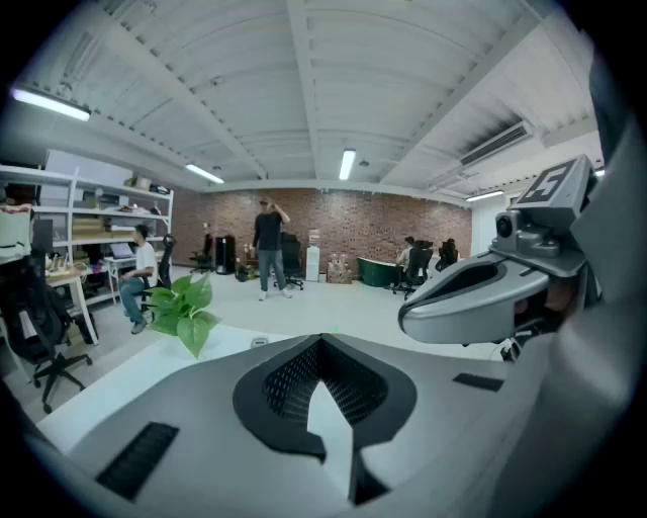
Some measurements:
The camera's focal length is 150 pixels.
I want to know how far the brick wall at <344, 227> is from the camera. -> That's 394.2 centimeters.
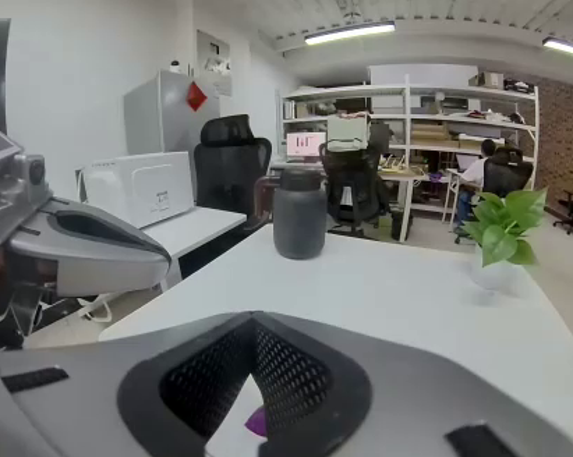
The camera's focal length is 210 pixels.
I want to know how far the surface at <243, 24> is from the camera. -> That's 175.6 centimeters.
